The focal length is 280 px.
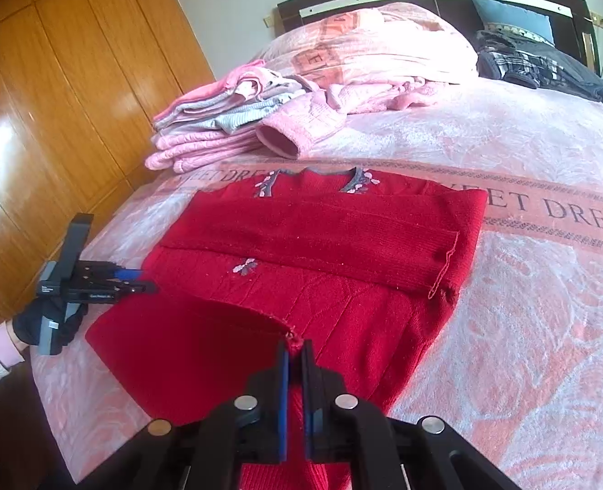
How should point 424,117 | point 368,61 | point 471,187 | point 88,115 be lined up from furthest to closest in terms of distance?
point 88,115 → point 368,61 → point 424,117 → point 471,187

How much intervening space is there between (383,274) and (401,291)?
0.024m

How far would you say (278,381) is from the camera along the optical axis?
9.0cm

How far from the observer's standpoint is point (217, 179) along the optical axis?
0.591 metres

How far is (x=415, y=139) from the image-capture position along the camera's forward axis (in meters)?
0.469

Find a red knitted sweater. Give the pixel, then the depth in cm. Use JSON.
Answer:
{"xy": [320, 256], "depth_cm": 29.3}

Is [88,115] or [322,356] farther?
[88,115]

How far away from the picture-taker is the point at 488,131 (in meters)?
0.437

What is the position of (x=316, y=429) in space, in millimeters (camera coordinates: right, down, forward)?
(5, 53, 67)

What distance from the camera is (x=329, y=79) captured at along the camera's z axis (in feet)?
2.355

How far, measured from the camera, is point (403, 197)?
0.331 m

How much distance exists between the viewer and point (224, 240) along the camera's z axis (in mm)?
384

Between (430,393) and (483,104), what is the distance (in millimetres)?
729

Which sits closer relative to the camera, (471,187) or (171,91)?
(471,187)

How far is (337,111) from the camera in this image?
0.576 meters

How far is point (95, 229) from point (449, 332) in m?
1.921

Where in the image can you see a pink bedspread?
(544,330)

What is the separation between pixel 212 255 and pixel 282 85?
0.466 metres

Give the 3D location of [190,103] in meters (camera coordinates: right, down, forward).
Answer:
(-0.289, -0.387, 0.639)
